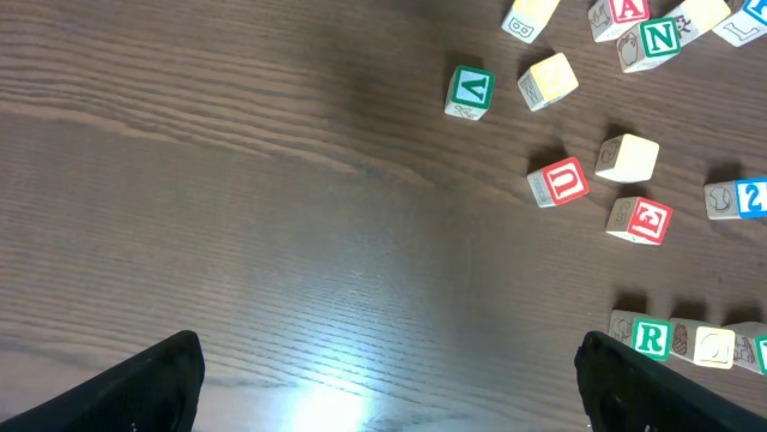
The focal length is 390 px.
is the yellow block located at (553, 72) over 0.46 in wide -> Yes.
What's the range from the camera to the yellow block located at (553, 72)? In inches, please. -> 11.8 in.
